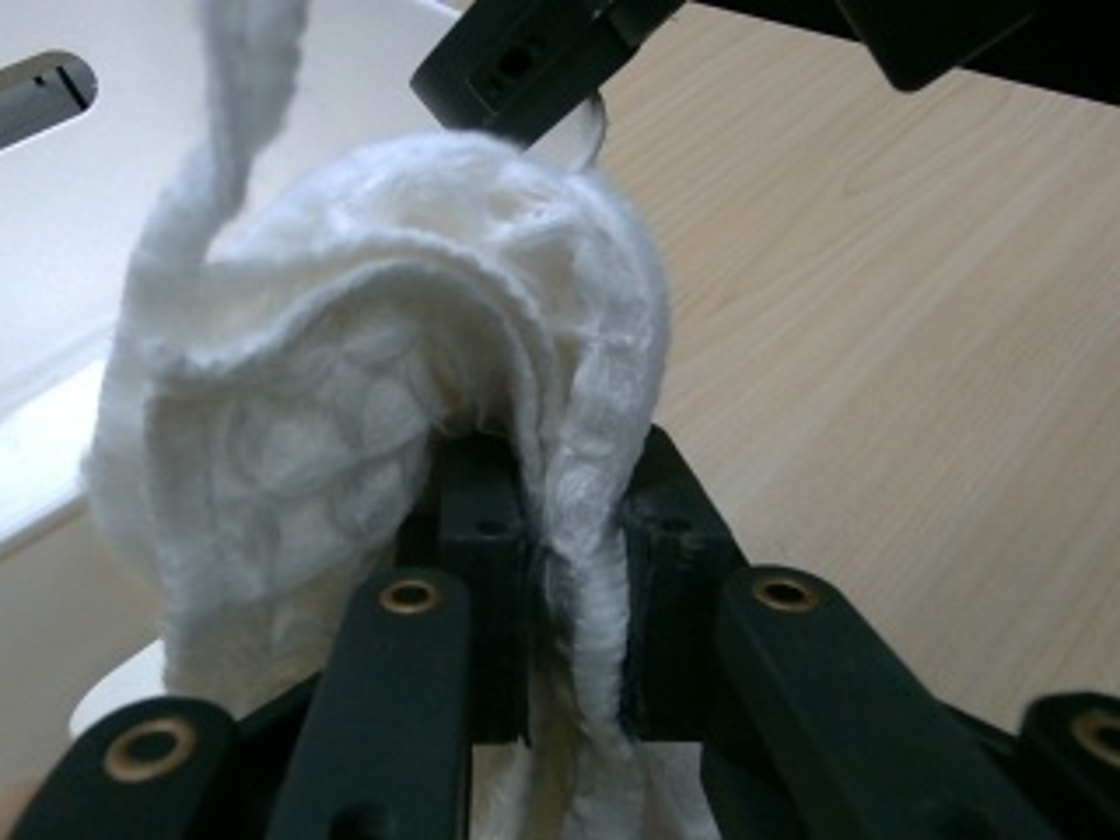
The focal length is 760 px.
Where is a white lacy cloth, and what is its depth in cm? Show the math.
Location: (432, 306)
Endpoints: (94, 449), (652, 401)
Span in the image = √((652 − 94)² + (449 − 401)²) = 560 px
Physical span ≈ 6.3 cm
Distance = focal length × physical span / span in the image = 760 × 6.3 / 560 = 8.6 cm
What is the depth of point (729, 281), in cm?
31.0
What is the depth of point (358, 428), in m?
0.087
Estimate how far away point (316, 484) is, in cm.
8.8
